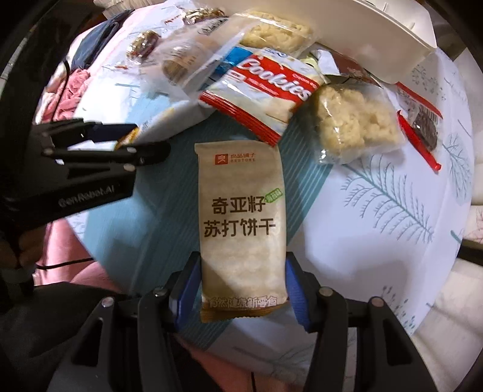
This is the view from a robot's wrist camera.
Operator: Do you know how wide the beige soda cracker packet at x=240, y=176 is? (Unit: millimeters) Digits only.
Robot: 51
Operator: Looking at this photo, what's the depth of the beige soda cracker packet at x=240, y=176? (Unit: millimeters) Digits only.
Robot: 108
